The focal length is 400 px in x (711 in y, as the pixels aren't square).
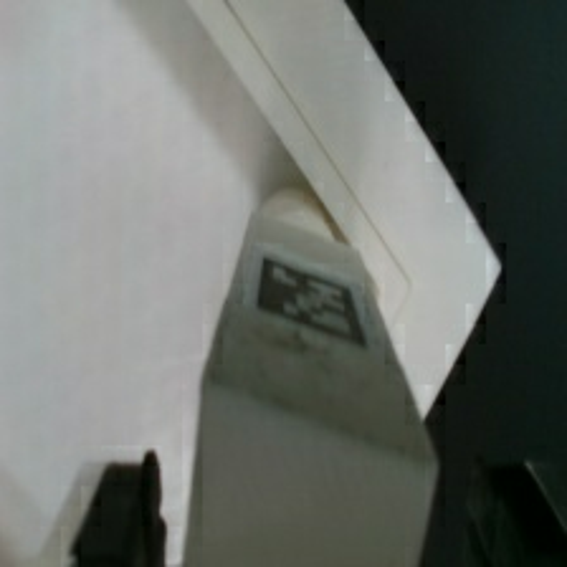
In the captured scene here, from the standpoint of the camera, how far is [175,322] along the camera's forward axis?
0.150m

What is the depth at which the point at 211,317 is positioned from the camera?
15.1cm

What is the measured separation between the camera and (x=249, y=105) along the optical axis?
5.51 inches

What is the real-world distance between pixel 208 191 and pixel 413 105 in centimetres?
7.6

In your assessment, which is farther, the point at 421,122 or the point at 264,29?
the point at 421,122

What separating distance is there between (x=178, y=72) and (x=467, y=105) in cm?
10.2

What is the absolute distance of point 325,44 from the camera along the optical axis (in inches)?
4.39

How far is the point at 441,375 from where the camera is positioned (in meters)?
0.129

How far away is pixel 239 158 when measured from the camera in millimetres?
143

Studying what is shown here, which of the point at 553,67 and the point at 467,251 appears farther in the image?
the point at 553,67

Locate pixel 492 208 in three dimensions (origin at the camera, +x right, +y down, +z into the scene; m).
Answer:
(0.077, -0.015, 0.151)

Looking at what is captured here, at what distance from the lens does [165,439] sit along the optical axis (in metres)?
0.157

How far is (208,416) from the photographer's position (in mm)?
51

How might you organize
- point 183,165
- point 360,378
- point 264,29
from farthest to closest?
point 183,165, point 264,29, point 360,378

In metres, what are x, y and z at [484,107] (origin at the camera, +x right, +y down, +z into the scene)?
(0.071, -0.035, 0.145)

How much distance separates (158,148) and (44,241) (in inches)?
1.80
